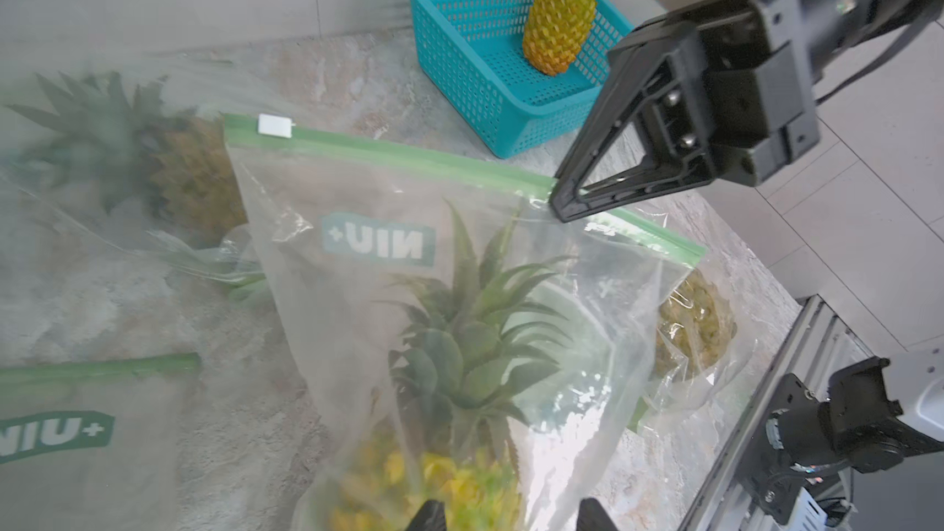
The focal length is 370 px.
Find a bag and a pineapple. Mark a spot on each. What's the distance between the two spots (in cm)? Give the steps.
Bag: pixel (90, 432), depth ≈ 24.5 cm
Pineapple: pixel (559, 21), depth ≈ 55.0 cm
Difference in the image plane ≈ 58.8 cm
Depth difference = 55.0 − 24.5 = 30.5 cm
Total distance = √(difference in the image plane² + depth difference²) = √(58.8² + 30.5²) = 66.2 cm
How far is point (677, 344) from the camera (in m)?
0.333
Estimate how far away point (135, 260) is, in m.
0.299
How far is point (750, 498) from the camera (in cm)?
41.0
